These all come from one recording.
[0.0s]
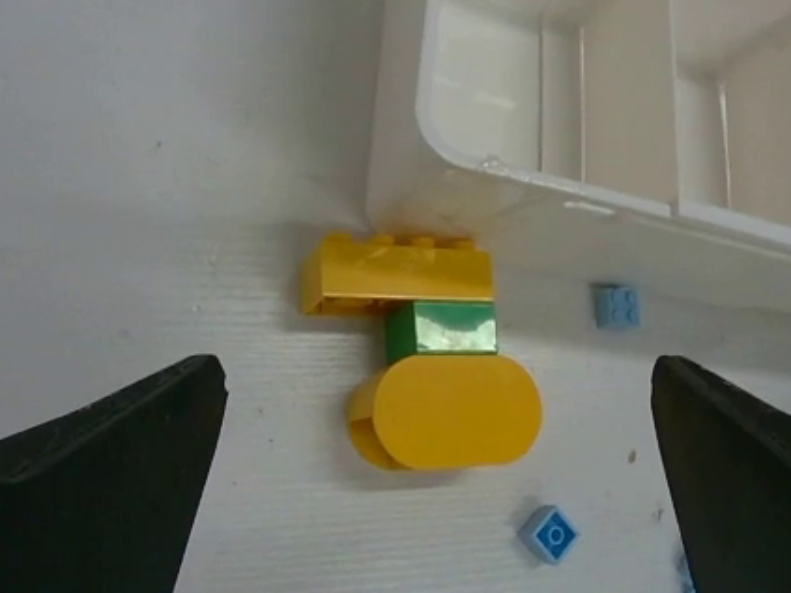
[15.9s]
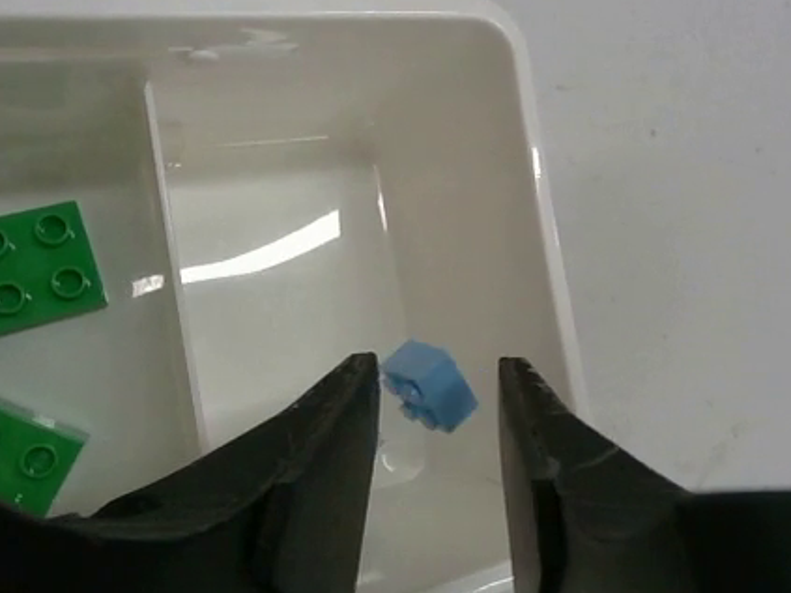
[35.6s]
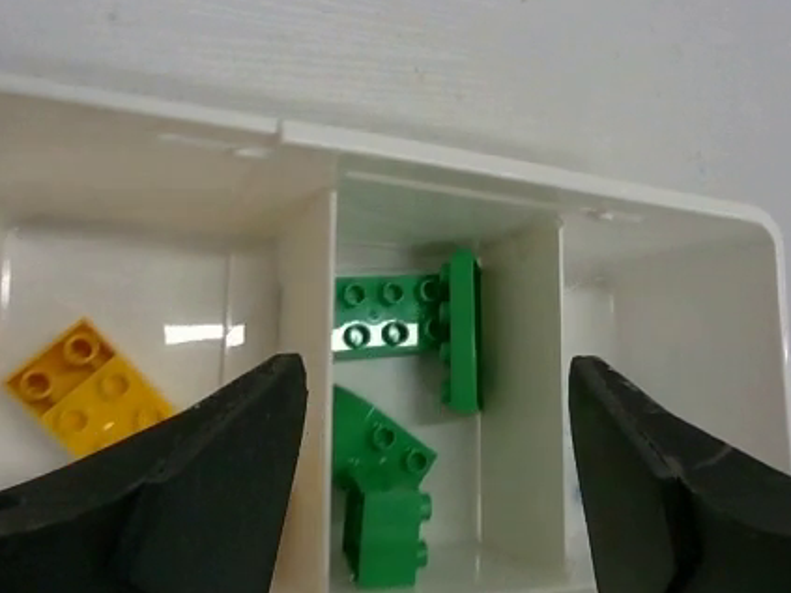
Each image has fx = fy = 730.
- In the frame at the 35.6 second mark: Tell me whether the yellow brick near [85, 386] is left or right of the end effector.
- left
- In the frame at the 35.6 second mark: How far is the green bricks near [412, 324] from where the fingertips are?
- 14.6 cm
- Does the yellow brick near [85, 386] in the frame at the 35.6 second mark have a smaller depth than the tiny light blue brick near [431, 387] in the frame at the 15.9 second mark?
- no
